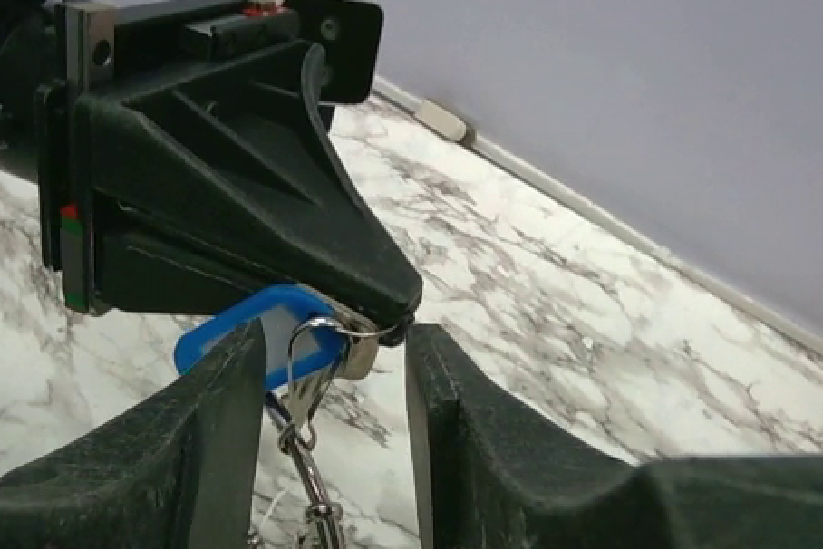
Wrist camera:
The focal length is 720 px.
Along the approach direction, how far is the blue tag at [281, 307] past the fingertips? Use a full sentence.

Depth-wise, along the approach, the blue tag at [281, 307] lies in front of the fingers by 0.7 cm.

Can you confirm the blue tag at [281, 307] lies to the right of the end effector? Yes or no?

no

